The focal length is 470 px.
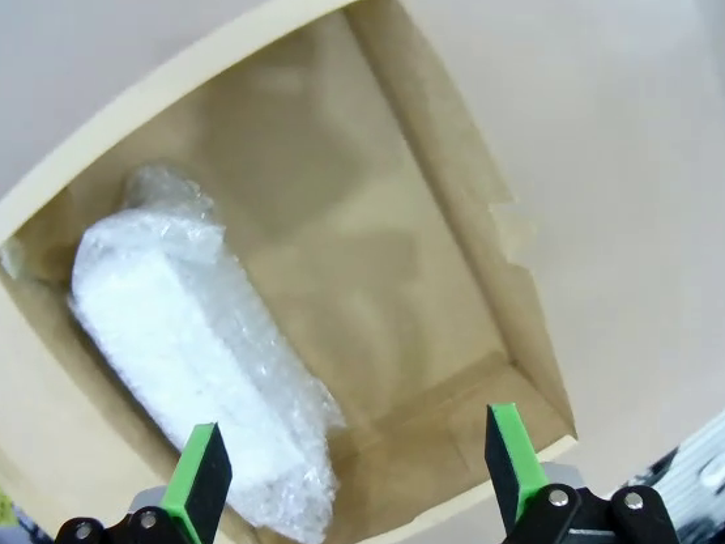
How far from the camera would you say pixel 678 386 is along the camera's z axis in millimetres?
340

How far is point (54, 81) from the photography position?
208 millimetres

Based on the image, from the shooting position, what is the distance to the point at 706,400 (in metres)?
0.355

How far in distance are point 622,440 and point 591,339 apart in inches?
4.81

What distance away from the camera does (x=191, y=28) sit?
21.2cm

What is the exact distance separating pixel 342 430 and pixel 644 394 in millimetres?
249

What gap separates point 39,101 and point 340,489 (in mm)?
288

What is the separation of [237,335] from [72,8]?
20.1cm

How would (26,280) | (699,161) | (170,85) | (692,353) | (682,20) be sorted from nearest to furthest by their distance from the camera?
(170,85) < (26,280) < (682,20) < (699,161) < (692,353)

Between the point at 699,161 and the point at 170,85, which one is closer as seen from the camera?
the point at 170,85

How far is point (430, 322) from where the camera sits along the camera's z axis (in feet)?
0.919

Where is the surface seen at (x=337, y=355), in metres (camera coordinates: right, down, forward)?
(-0.015, 0.049, 0.279)

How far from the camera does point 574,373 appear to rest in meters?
0.314

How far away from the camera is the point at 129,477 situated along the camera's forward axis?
0.196m

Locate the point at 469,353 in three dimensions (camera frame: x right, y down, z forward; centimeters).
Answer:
(6.8, 5.1, 29.2)

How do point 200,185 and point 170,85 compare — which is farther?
point 200,185

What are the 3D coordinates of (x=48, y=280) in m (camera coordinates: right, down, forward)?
(-0.142, 0.002, 0.183)

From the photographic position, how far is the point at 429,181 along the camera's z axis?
252 mm

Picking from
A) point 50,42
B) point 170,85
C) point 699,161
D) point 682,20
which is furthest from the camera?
point 699,161

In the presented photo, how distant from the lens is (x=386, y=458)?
0.896ft

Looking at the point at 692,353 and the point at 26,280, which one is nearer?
the point at 26,280

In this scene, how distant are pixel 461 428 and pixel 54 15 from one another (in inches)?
13.20

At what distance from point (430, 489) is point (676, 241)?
9.56 inches
